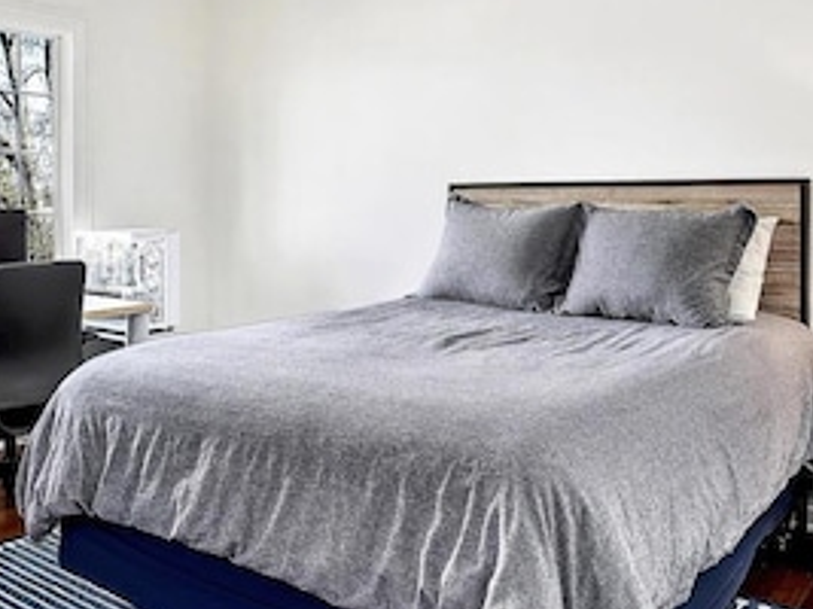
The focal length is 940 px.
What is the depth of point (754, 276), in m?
3.20
